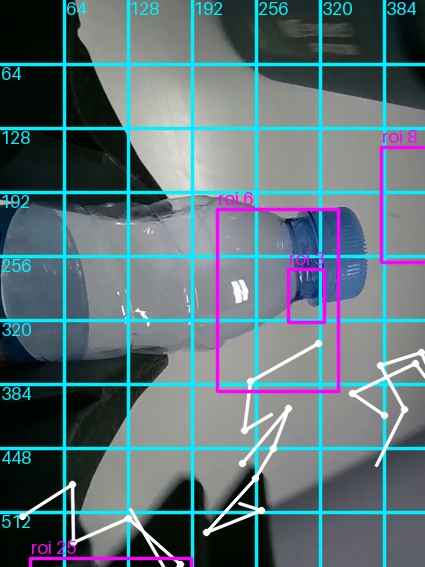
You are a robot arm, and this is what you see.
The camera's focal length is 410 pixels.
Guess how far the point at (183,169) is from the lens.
386 mm
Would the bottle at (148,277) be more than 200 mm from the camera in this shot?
no
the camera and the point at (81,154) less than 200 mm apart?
yes
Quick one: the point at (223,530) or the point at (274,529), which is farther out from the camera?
the point at (274,529)
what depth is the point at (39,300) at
101 mm
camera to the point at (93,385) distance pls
90 mm
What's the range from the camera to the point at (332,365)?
604 mm
